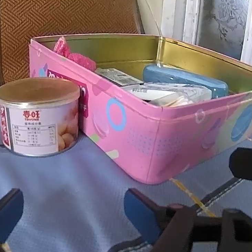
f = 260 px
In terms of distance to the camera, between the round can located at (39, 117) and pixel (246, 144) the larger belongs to pixel (246, 144).
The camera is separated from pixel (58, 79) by 270 mm.
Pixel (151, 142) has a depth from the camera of 196 mm.
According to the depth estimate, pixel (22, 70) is 415 mm from the camera.
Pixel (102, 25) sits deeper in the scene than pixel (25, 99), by 288 mm.
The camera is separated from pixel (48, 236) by 151 mm.
